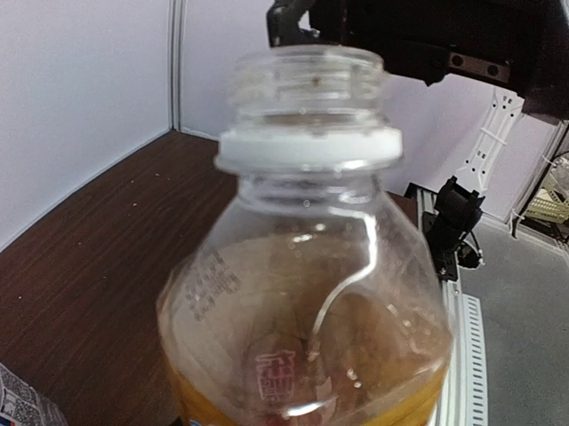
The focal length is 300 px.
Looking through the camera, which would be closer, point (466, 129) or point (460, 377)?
point (460, 377)

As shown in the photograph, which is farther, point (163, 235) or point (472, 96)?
point (472, 96)

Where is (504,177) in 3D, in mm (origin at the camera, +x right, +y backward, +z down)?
(533, -615, -113)

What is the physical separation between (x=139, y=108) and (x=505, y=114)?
80.6 cm

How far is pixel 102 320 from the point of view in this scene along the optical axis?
33.3 centimetres

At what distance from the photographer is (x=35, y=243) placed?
1.315 feet

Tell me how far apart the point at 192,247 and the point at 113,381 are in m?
0.247

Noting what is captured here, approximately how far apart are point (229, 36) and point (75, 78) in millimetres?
391

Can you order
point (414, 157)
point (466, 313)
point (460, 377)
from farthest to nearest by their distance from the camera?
point (414, 157)
point (466, 313)
point (460, 377)

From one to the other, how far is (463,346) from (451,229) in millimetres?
219

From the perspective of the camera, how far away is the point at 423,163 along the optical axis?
0.695 metres

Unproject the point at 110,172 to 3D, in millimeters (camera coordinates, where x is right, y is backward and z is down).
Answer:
(-417, -594, -114)

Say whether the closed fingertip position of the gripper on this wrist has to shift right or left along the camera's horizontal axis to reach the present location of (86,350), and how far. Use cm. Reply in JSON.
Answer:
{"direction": "left", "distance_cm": 26.3}

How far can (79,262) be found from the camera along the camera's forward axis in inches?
15.61

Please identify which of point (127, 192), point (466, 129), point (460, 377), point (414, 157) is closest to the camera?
point (460, 377)

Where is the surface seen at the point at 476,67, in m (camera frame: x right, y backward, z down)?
(0.092, -0.116, -0.077)

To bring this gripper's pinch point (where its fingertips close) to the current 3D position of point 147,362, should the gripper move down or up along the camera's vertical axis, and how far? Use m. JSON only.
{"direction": "down", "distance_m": 0.118}

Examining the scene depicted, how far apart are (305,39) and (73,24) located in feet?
2.010

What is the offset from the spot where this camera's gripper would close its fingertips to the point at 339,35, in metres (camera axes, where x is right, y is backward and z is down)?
(0.021, -0.028, -0.141)

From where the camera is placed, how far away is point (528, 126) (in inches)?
20.68

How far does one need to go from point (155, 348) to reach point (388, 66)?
37.6 cm

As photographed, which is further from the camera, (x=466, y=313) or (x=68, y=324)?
(x=466, y=313)

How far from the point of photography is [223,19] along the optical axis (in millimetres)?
626

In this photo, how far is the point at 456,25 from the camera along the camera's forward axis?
0.107 m

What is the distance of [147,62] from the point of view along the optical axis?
0.633 meters

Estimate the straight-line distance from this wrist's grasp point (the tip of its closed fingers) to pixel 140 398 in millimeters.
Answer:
290

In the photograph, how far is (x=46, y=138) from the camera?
0.436 meters
